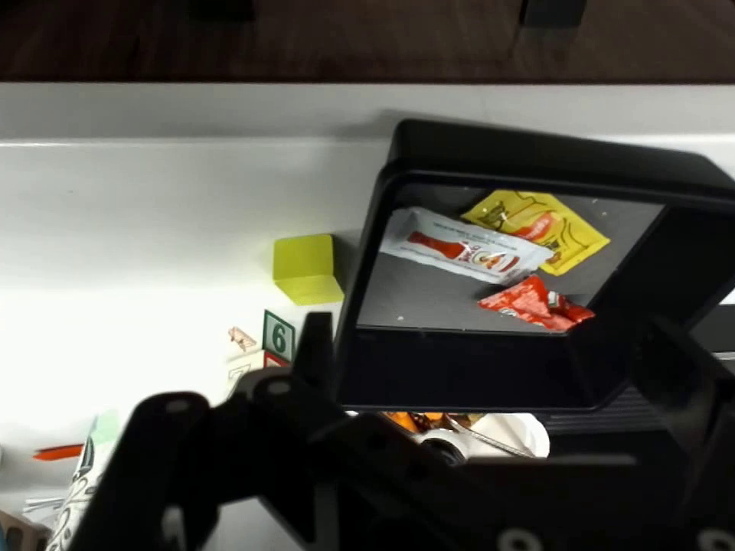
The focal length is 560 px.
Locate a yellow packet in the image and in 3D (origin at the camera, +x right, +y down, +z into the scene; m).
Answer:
(572, 236), at (0.096, -0.018, 0.263)

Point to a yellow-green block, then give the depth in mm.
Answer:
(305, 264), 281 mm

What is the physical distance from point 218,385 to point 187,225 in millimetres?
178

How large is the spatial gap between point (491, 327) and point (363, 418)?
254 mm

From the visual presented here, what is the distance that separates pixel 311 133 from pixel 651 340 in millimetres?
156

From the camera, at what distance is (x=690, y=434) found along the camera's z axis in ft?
0.426

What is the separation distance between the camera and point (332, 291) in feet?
0.977

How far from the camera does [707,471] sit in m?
0.084

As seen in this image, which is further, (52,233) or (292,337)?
(292,337)

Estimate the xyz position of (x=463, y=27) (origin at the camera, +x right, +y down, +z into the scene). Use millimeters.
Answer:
(55, -142, 321)

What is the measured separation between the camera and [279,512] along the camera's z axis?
0.367 ft

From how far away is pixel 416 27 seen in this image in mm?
319

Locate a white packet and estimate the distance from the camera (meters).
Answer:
(453, 246), 0.255 meters

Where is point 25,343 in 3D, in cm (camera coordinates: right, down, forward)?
(-21.1, 4.2, 35.0)

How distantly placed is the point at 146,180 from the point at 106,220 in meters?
0.036

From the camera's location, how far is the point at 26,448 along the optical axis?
1.574ft

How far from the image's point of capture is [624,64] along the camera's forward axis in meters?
0.308

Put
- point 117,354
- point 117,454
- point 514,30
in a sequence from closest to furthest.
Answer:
1. point 117,454
2. point 514,30
3. point 117,354

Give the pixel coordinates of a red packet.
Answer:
[530,301]

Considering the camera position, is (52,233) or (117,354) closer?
(52,233)

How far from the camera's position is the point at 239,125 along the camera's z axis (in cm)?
24.0
